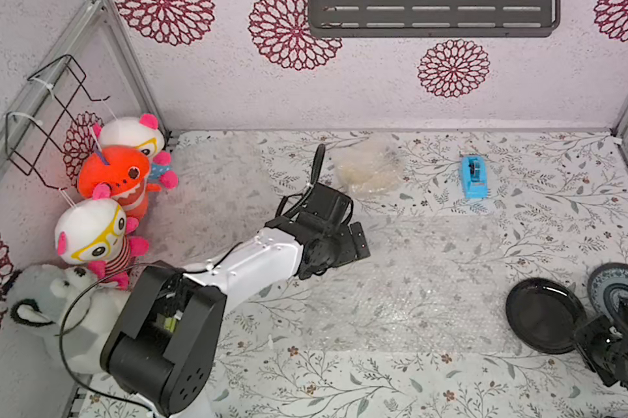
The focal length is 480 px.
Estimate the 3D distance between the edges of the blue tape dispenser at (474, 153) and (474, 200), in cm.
11.0
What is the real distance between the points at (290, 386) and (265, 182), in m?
0.472
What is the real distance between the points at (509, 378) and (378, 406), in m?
0.238
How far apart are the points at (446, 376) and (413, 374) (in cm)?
5.9
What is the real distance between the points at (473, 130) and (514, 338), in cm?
55.8
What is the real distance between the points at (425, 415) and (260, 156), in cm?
69.1
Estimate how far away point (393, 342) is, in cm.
88.8
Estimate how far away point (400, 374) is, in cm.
86.2
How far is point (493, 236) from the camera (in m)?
1.045
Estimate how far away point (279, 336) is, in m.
0.907
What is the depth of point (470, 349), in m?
0.886
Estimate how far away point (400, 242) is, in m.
1.030
